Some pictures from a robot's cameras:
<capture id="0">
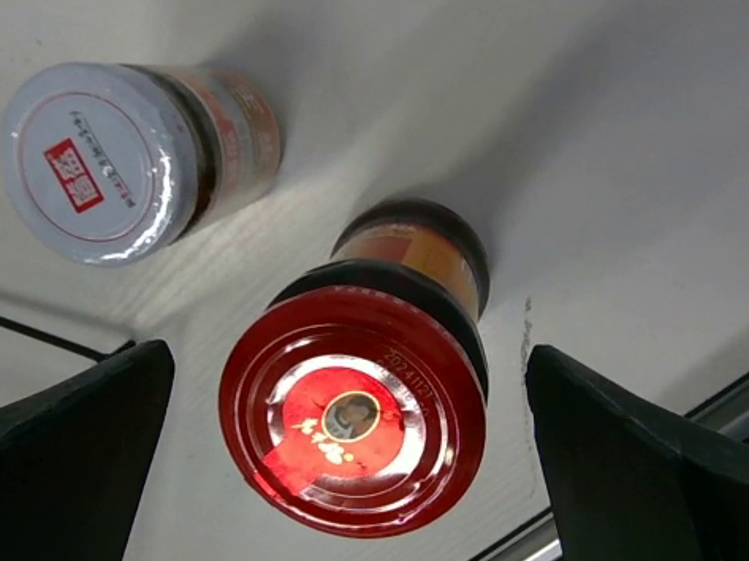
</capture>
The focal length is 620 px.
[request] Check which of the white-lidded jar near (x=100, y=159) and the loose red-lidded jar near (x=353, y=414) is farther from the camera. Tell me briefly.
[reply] The white-lidded jar is deeper.
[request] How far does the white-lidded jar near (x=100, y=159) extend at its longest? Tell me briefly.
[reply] Somewhere around 10.3 cm.
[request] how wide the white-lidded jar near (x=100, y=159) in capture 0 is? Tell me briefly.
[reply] It measures about 5.7 cm.
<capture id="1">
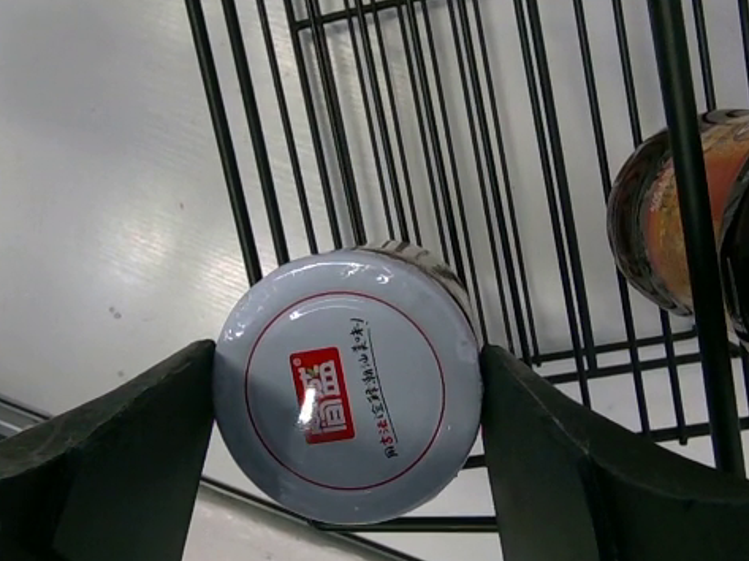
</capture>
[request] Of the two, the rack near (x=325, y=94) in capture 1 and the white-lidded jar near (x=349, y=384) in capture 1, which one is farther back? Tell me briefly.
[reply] I think the rack.
